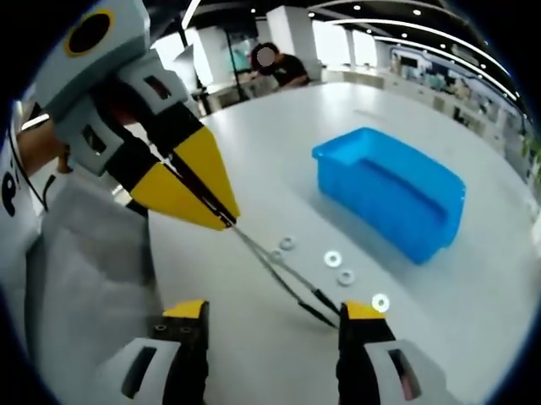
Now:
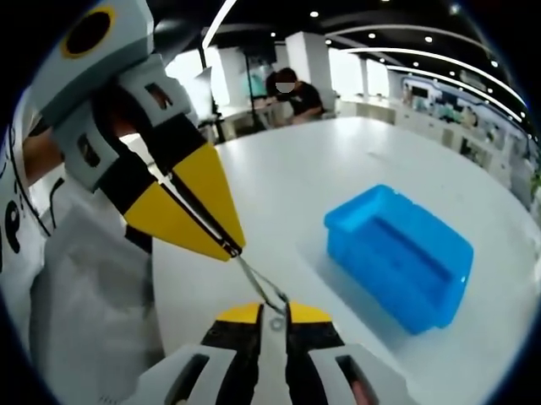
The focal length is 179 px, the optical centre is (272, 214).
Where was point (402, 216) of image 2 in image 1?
[391, 155]
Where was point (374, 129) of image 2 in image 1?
[362, 91]
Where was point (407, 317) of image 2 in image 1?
[410, 245]
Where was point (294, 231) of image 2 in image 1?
[286, 175]
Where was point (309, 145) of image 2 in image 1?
[296, 107]
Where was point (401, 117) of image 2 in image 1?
[390, 84]
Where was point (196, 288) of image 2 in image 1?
[193, 239]
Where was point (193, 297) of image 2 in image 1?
[191, 247]
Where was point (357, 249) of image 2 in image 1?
[348, 176]
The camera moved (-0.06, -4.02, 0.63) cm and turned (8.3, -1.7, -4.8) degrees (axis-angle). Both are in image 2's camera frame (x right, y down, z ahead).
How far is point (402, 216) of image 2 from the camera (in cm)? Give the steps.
In image 1: (391, 155)
Lens distortion: too large to triangulate
Depth by eye ~ 19.6 cm
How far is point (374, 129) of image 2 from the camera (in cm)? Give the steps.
In image 1: (362, 91)
Lens distortion: too large to triangulate
Depth by eye ~ 64.9 cm
